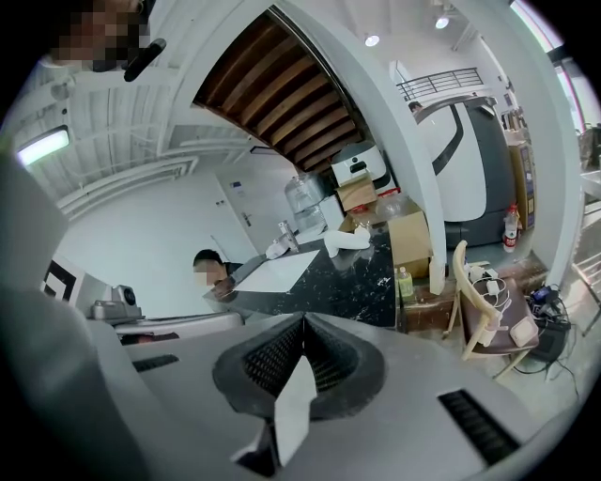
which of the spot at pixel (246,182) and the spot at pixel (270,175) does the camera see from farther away The farther one is the spot at pixel (270,175).
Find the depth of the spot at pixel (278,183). 12.5 feet, roughly.
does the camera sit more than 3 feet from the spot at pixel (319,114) yes
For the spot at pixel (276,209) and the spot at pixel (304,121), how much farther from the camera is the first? 6.3 feet.
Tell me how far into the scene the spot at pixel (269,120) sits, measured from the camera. Somewhere near 5.2 feet.
